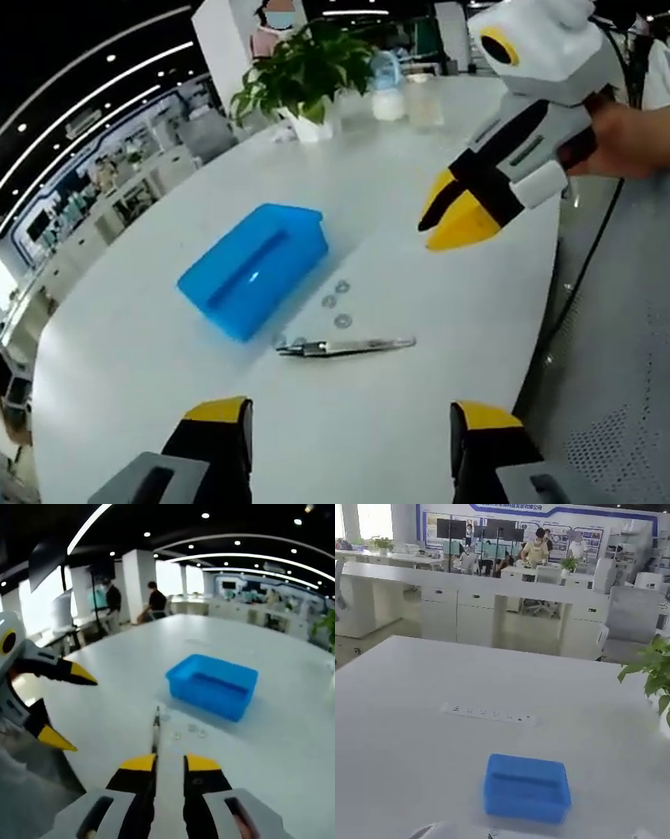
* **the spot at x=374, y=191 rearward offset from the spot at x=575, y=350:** 10.6 inches
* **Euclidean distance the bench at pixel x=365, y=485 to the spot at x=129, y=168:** 195.0 inches
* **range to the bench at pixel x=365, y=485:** 5.5 inches
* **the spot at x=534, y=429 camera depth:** 5.1 inches
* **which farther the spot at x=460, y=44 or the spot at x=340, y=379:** The spot at x=460, y=44
